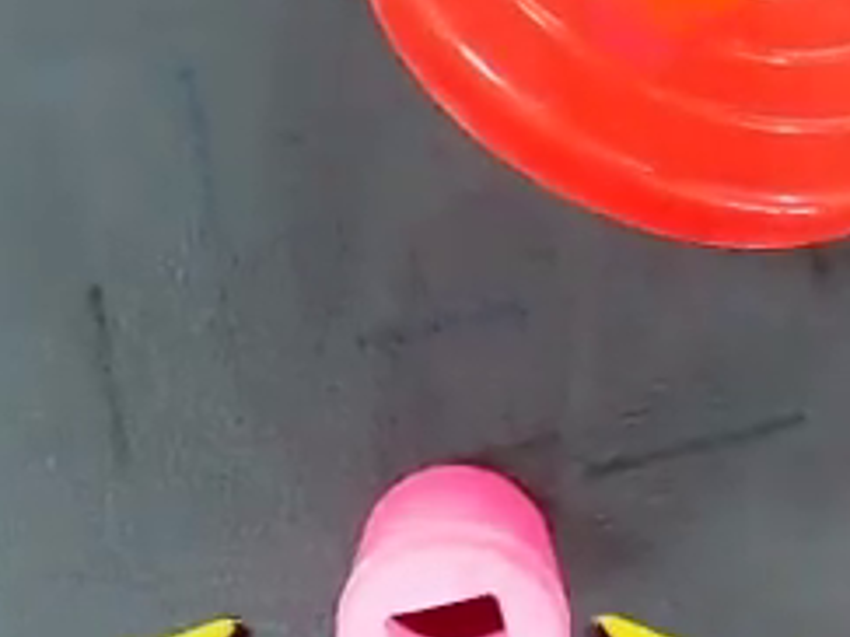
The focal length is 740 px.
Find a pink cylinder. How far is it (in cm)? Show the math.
Location: (473, 547)
Edge pixels: (341, 609), (568, 609)
Size in the image = 568 - 341 = 227 px
Actual size: about 3.3 cm
Depth = focal length * actual size / size in the image = 740 * 3.3 / 227 = 10.8 cm
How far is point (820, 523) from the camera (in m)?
0.150
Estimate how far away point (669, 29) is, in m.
0.126
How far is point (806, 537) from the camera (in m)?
0.150
